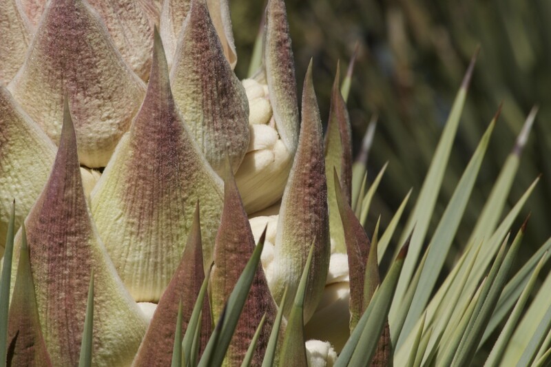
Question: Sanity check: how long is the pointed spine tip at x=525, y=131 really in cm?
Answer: about 2.1 cm

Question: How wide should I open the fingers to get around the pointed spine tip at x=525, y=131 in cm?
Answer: about 0.4 cm

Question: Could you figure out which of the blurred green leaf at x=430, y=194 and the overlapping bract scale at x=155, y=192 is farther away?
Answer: the blurred green leaf

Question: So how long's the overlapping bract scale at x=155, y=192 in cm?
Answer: about 7.3 cm

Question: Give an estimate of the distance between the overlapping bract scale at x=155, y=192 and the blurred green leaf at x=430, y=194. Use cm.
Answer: about 14.7 cm

